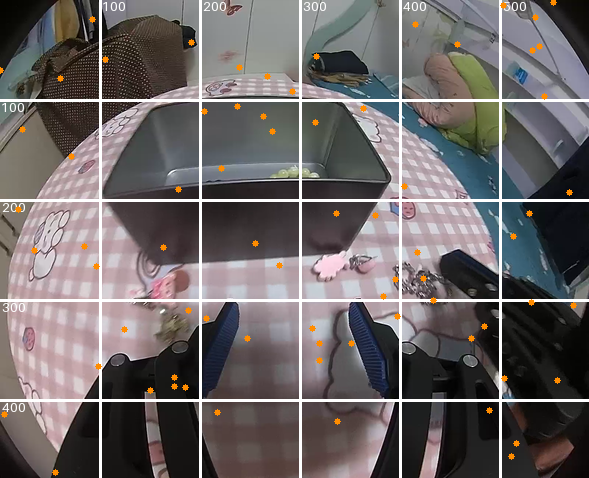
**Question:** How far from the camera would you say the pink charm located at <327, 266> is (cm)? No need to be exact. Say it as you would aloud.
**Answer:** fifteen centimetres

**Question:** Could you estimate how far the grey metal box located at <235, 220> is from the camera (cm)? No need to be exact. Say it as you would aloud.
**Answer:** twelve centimetres

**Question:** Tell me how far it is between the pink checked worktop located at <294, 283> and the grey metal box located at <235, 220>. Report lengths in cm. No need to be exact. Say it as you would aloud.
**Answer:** six centimetres

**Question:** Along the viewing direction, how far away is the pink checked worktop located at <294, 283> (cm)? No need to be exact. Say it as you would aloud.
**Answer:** fourteen centimetres

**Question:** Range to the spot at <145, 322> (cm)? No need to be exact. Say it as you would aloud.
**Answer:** eleven centimetres

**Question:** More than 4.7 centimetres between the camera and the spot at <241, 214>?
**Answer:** yep

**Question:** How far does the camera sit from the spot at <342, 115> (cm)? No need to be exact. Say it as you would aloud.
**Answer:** fifteen centimetres

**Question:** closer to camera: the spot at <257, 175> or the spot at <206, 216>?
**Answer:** the spot at <206, 216>

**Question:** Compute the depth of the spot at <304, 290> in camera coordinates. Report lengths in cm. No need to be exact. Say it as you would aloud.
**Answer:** fourteen centimetres

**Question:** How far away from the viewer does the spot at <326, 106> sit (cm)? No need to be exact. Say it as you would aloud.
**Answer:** fifteen centimetres

